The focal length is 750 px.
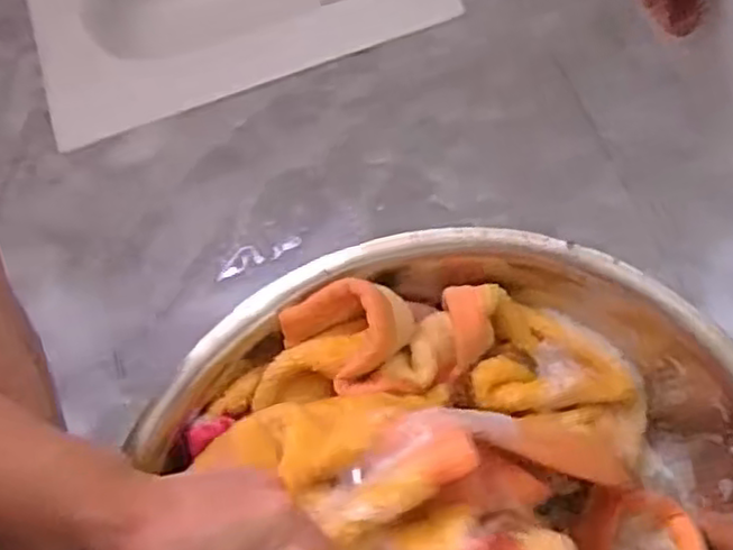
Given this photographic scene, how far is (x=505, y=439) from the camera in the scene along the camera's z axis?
53.7 cm

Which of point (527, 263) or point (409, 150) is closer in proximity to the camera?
point (527, 263)

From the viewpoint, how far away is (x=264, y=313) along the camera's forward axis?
2.263ft

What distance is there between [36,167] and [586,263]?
690 mm

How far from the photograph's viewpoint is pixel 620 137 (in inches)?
33.21

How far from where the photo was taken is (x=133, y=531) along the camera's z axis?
1.363ft

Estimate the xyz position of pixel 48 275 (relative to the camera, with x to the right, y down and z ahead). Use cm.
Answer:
(-35.4, 0.0, 93.2)

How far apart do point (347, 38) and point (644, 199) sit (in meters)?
0.442

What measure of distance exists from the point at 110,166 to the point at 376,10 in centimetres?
38.8

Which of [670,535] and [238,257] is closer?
[670,535]

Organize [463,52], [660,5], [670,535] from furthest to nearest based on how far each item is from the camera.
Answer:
1. [463,52]
2. [660,5]
3. [670,535]

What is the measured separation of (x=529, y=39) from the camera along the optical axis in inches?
37.97

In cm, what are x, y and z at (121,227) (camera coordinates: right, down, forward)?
(-28.1, -5.7, 94.8)

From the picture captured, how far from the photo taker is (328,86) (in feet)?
3.255

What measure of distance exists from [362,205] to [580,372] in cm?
35.0

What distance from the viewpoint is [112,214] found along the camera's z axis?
95.5 centimetres

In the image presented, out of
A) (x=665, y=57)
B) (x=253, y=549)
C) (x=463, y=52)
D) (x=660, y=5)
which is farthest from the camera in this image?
(x=463, y=52)

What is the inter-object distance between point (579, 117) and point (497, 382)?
1.249 feet

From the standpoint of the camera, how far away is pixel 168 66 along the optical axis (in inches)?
41.14

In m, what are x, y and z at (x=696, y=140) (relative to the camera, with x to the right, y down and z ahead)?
(0.371, -0.152, 0.796)

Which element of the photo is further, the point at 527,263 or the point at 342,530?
the point at 527,263

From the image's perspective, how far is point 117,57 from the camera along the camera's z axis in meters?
1.058

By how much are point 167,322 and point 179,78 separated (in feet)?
1.128
